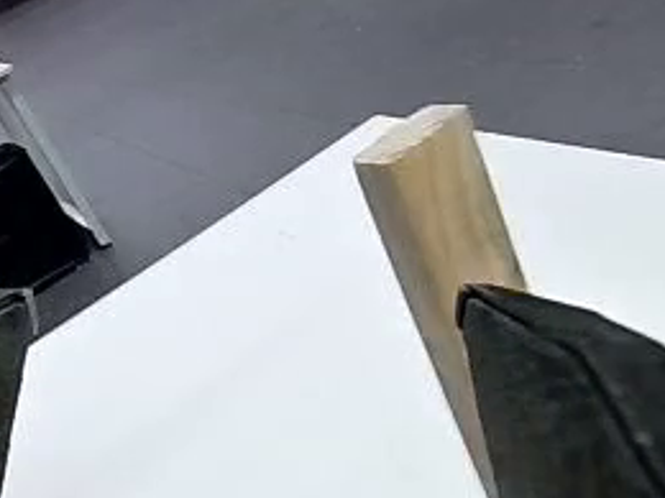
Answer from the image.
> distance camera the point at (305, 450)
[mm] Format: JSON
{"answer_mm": 479}
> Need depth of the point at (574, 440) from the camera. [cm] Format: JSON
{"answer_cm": 7.2}
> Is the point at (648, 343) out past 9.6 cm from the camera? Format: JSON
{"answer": false}
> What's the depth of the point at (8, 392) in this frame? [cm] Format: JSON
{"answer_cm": 9.1}
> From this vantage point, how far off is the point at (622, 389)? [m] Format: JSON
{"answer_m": 0.069}
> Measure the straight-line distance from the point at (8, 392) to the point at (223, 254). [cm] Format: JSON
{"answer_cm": 65.9}
